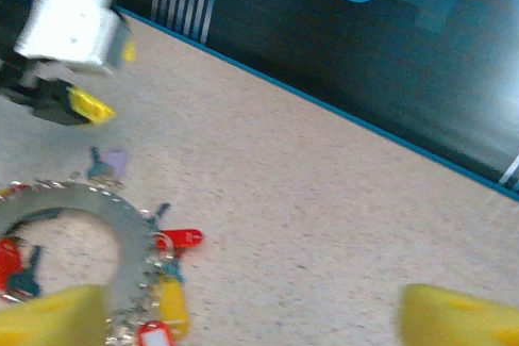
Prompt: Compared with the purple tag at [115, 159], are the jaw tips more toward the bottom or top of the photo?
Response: bottom

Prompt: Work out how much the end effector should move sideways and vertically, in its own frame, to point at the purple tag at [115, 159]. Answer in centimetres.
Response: left 13.2, then down 11.8

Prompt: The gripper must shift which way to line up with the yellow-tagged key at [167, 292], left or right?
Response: left

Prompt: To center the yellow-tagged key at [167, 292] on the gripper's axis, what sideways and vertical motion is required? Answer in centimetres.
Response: left 6.0, then down 15.5

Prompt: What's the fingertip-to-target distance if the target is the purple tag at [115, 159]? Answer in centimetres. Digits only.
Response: 34.5

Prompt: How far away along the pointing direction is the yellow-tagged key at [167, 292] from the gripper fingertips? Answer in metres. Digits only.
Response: 0.158

